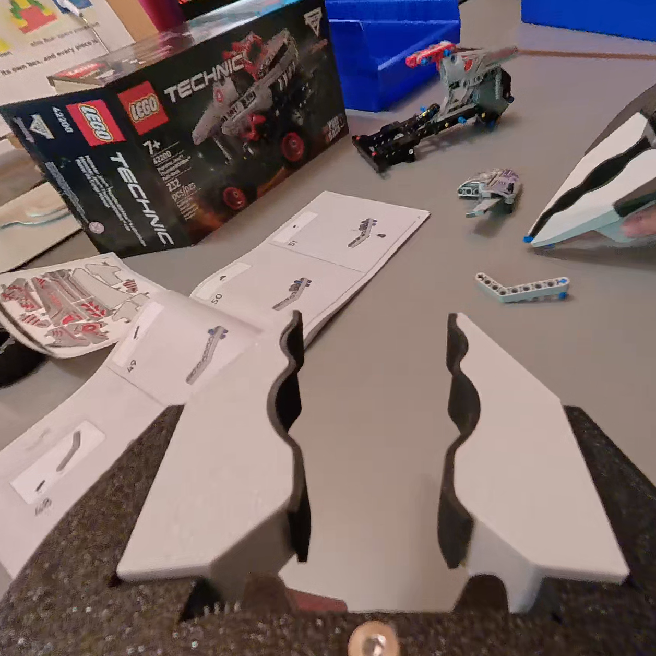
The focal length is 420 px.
Q: Is it the case that the sticker sheet at <66, 300> lies farther from the camera than the black chassis at <440, 112>? (yes/no)
A: No
Q: What's the distance from my viewpoint to the spot at pixel <260, 156>?
A: Around 467 mm.
Q: What's the length of the vector from the open instruction booklet at <255, 289> to the spot at pixel <102, 528>?
A: approx 294 mm
